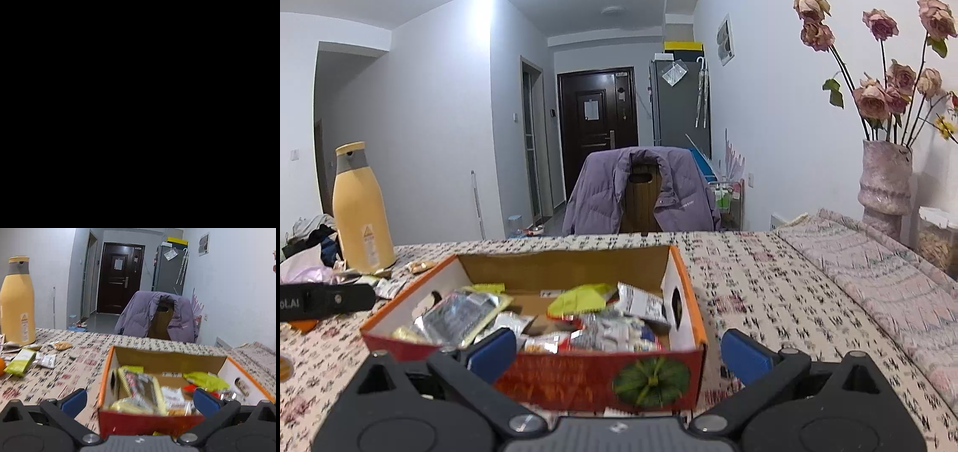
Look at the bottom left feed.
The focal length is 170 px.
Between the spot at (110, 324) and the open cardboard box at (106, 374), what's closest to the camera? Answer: the open cardboard box at (106, 374)
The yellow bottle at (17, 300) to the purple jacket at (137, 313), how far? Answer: roughly 2.9 feet
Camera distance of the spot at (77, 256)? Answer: roughly 8.5 feet
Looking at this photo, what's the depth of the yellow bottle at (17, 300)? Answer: roughly 1.4 feet
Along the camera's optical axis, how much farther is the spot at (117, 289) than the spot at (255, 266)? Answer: roughly 11.8 feet
